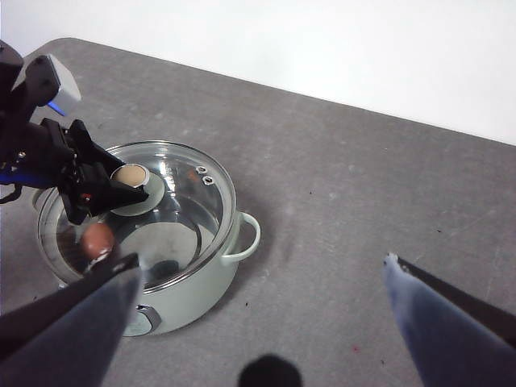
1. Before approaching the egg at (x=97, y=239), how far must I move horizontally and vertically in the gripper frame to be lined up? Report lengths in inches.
left: 9.0 in and down: 6.7 in
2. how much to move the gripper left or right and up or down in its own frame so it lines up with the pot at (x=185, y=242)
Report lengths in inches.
left: 4.5 in and down: 7.5 in
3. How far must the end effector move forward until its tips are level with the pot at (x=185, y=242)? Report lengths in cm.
35.9 cm
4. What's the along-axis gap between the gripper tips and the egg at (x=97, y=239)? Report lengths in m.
0.331 m
